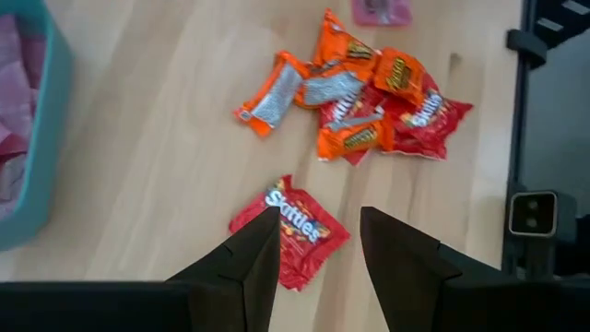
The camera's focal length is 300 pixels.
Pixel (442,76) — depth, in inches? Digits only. 13.5
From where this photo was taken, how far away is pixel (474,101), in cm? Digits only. 34.5
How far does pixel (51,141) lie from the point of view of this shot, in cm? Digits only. 21.8
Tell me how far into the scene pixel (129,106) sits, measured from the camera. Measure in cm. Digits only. 26.2
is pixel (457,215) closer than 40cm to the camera Yes.
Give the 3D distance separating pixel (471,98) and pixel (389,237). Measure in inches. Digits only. 13.1
